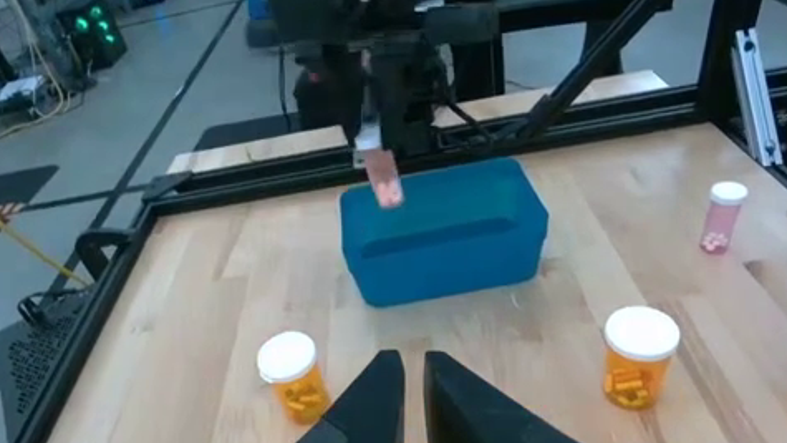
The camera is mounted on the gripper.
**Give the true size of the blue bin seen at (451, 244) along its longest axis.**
Roughly 18.2 centimetres

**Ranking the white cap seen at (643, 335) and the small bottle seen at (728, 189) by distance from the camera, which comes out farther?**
The small bottle

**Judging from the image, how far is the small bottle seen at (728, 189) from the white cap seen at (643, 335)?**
Roughly 19.8 centimetres

